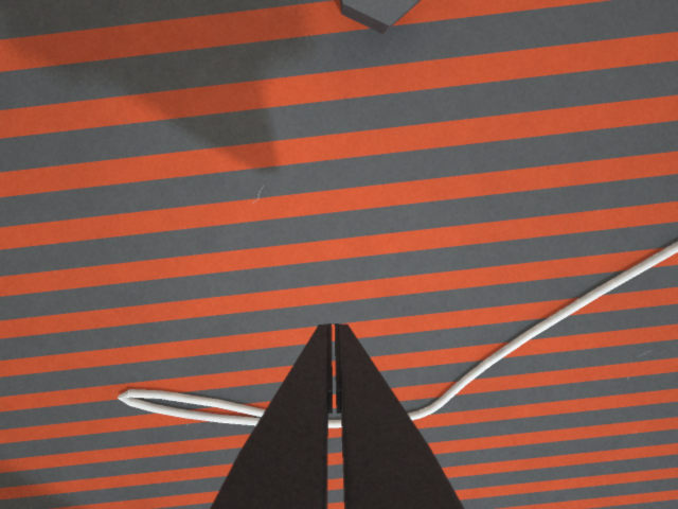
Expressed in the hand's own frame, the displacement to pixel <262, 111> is 0.03 metres left, 0.06 metres up and 0.08 metres forward.
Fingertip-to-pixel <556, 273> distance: 0.15 metres.
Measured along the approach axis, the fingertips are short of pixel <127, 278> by 0.08 metres.
